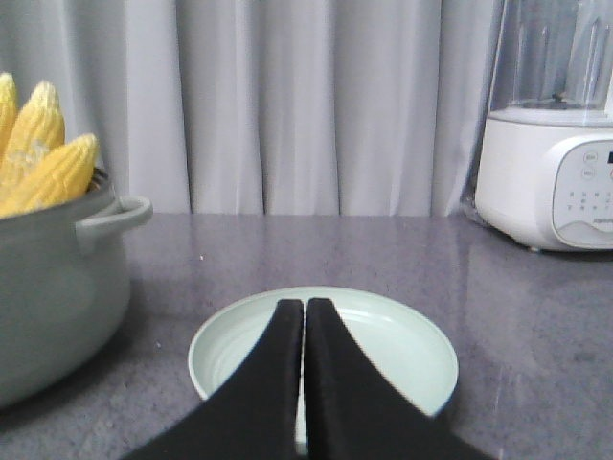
In image terms, the vertical direction the white plate at column 409, row 350 must move to reach the corn at column 62, row 174 is up.
The white plate at column 409, row 350, as compared with the corn at column 62, row 174, is found further to the right in the image.
